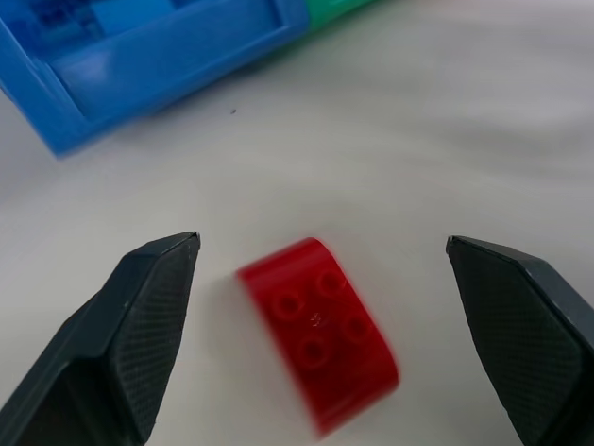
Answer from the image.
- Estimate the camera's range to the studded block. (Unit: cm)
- Somewhere near 11.2 centimeters.
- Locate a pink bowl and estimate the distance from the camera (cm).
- I can't spot any pink bowl.
